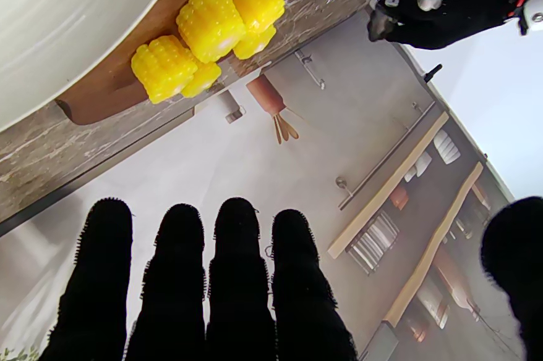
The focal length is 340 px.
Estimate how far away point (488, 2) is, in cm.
38.9
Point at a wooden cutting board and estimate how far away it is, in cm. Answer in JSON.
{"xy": [107, 92], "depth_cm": 28.6}
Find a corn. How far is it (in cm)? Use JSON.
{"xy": [211, 27], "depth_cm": 24.4}
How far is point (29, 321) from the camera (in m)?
0.525
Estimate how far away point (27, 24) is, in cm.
15.9
